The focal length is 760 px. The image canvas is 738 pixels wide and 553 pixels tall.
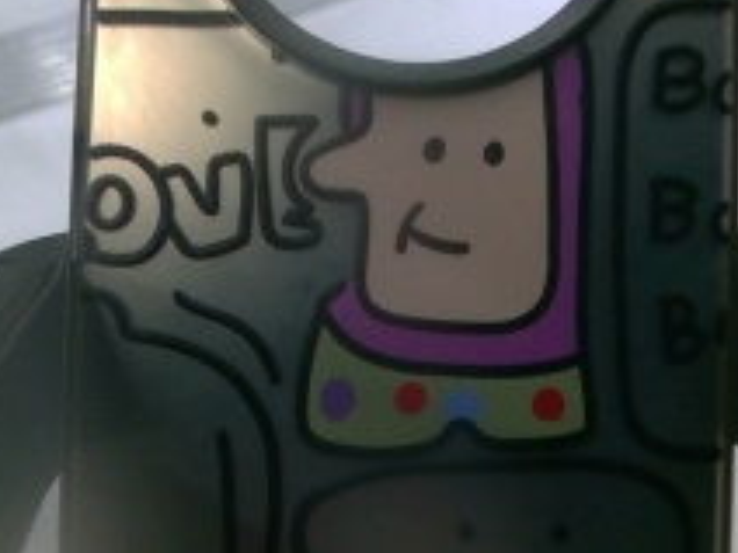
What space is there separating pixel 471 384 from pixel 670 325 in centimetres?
2.1

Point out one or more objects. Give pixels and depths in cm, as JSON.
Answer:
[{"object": "phone case", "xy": [405, 241], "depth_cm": 7.5}]

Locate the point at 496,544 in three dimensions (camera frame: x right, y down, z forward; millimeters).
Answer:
(12, 26, 77)

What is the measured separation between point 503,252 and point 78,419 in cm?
4.6

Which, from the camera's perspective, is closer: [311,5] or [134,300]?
[134,300]

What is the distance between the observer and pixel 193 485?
3.02 inches

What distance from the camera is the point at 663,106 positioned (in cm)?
7.5

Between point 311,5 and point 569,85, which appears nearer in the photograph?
point 569,85

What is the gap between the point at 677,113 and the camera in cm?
7.6

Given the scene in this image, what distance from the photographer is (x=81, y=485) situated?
7.7 centimetres

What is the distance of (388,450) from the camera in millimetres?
77

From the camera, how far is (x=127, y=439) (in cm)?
7.7

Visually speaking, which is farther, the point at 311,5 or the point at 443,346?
the point at 311,5

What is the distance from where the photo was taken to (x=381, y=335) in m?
0.076

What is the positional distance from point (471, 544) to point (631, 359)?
24 mm

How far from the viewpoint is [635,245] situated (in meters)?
0.076

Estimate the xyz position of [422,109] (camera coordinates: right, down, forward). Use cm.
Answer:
(0.5, -1.7, 7.4)
